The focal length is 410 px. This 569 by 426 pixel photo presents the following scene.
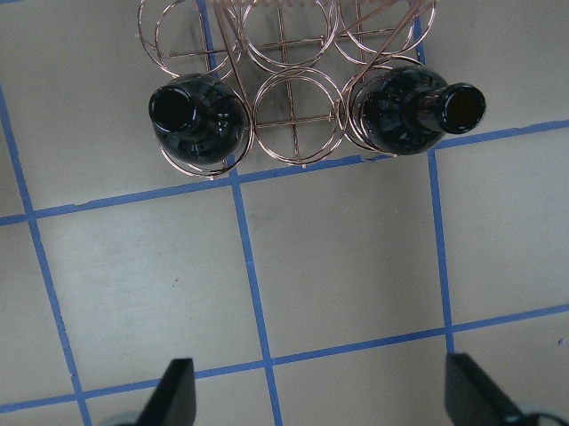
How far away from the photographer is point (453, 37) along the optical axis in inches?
18.57

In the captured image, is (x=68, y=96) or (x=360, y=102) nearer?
(x=360, y=102)

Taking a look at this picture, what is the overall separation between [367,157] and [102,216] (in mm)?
323

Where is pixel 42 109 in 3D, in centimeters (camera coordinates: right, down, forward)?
(-28.0, -11.4, 46.4)

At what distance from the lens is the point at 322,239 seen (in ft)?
1.654

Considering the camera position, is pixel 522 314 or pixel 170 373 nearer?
pixel 170 373

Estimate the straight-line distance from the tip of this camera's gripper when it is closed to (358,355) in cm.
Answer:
40.2

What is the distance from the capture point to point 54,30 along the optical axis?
0.450 m

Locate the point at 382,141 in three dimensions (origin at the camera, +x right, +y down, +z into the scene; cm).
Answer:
(7.4, -5.5, 32.9)

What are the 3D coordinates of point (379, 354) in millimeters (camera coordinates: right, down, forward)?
(116, 188, 534)

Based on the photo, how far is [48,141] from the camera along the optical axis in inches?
18.50

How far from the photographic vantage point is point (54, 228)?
48.7cm

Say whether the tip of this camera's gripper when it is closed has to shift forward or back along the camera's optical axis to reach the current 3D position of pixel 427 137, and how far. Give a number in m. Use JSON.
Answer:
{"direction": "forward", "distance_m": 0.143}

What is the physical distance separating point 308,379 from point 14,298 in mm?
379

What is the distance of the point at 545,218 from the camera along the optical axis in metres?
0.513

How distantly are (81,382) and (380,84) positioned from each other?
505mm

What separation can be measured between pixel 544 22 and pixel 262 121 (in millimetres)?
346

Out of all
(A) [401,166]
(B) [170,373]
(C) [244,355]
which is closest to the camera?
(B) [170,373]

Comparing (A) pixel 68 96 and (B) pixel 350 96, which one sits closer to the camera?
(B) pixel 350 96

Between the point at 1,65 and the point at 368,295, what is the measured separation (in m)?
0.504

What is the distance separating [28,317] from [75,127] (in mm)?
242

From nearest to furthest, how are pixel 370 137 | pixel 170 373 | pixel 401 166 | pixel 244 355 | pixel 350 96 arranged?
pixel 170 373 → pixel 370 137 → pixel 350 96 → pixel 401 166 → pixel 244 355

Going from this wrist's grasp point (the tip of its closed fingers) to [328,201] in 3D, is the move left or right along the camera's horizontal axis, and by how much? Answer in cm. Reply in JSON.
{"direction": "right", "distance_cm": 3.6}

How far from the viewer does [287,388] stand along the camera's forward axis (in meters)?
0.536

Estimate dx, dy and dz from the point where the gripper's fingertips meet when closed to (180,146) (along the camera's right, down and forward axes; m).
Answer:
(-0.091, -0.107, 0.142)

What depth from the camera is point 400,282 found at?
519 mm

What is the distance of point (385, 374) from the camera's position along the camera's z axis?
539 mm
